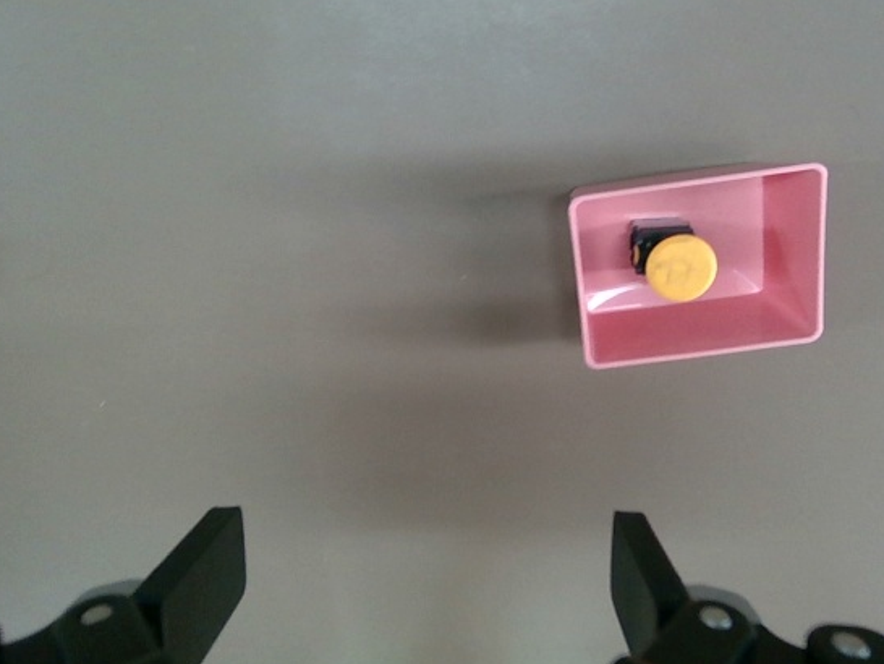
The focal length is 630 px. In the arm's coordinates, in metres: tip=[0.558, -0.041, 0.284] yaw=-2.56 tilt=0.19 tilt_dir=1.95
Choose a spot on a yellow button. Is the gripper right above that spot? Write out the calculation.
Yellow button: at (682, 263)
Where the gripper would land: (471, 259)
Offset right in the image ≈ 0.122 m
Offset up in the image ≈ 0.019 m
Image right, in the arm's axes = (cos(yaw), sin(yaw)) = (cos(-2.56), sin(-2.56)) = (-0.836, -0.549)
Image up, in the arm's axes = (-sin(yaw), cos(yaw)) = (0.549, -0.836)
Move = offset right × image right + offset up × image up = 0.122 × (-0.836, -0.549) + 0.019 × (0.549, -0.836) = (-0.092, -0.083) m
New position = tip + move = (0.558, -0.041) + (-0.092, -0.083) = (0.466, -0.124) m
Length of the move = √((-0.092)² + (-0.083)²) = 0.124 m
Lined up (within 0.02 m)? 0.124 ≥ 0.02, so no
